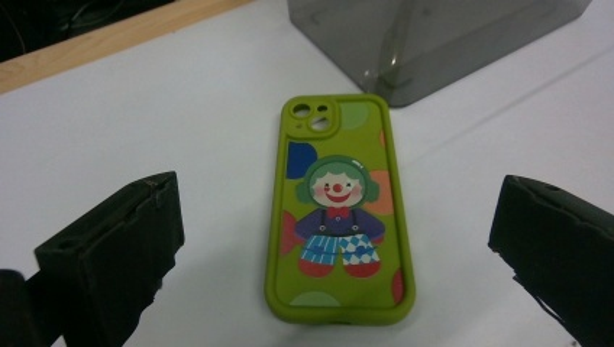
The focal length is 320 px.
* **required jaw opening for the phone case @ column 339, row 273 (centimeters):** 7
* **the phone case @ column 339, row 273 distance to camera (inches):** 6
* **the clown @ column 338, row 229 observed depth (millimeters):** 174
